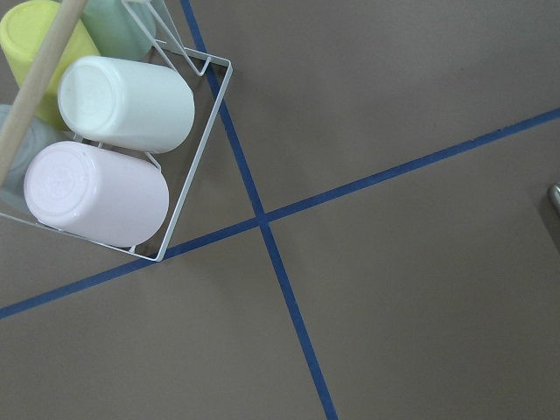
range to the spot at <105, 247> (centimeters):
41.6
the spot at <319, 325> observed depth (centimeters):
39.3
the spot at <94, 395> observed depth (centimeters):
38.9
the spot at <319, 325> ↔ the spot at <94, 395> distance (centimeters):
22.7
sensor-to-spot at <532, 84> distance (centimeters):
43.3
front-most of the spot at <555, 391>, the spot at <429, 34>:
spot at <555, 391>
